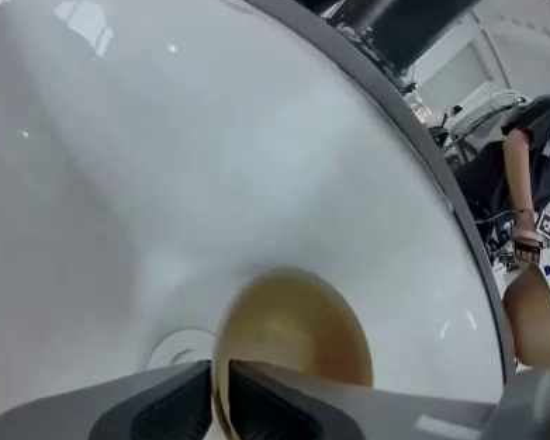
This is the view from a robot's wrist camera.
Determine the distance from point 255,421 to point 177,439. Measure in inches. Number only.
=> 1.4
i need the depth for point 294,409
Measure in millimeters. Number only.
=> 54
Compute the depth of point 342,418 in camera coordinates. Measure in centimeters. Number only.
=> 4.8
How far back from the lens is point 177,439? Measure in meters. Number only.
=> 0.049
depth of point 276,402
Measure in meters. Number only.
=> 0.060
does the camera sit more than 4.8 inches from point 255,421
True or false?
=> false
